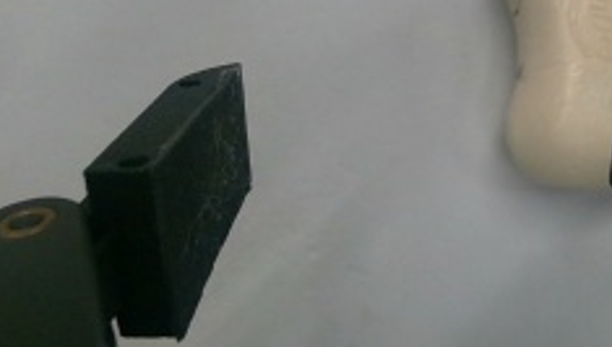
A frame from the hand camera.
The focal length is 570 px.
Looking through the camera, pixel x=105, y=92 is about 19 cm away.
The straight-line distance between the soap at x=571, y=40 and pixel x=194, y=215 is 13 cm.
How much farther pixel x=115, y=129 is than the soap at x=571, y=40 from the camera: 3 cm.
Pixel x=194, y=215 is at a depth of 9 cm.
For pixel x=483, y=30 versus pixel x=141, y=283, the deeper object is pixel x=483, y=30.
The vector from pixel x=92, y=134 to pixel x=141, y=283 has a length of 12 cm.
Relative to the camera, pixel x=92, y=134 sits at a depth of 19 cm.
